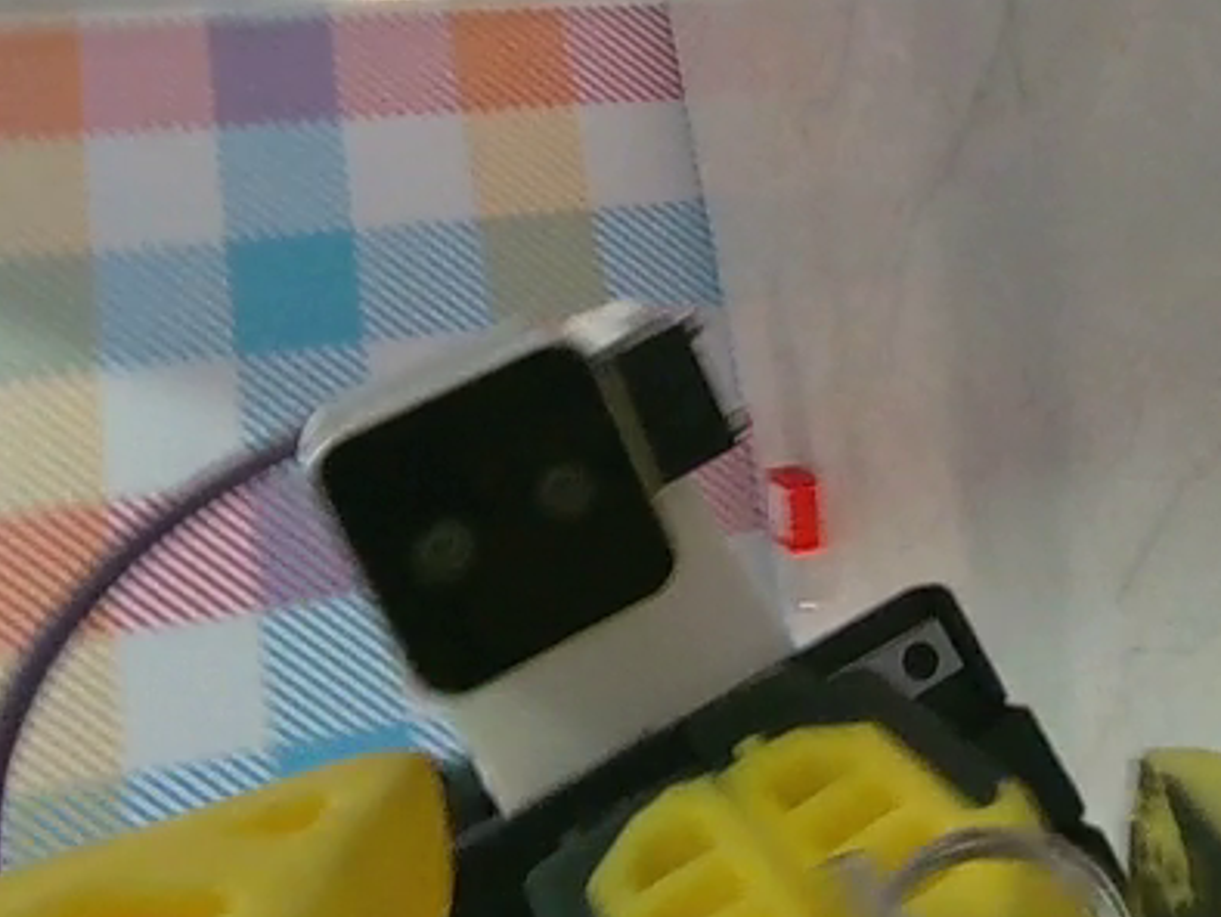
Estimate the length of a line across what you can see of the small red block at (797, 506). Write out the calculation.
Actual size ≈ 5.1 cm
Opposite edges: (792, 467), (803, 553)
Size in pixels = √((803 − 792)² + (553 − 467)²) = 87 px
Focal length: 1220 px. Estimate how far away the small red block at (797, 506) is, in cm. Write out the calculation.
Distance from the camera = focal length × actual size ÷ size in pixels = 1220 × 5.1 ÷ 87 = 71.5 cm
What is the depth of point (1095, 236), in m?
0.411
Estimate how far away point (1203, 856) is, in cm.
7.7
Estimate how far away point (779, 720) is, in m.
0.161
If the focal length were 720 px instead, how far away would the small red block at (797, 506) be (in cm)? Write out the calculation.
Distance from the camera = focal length × actual size ÷ size in pixels = 720 × 5.1 ÷ 87 = 42.2 cm
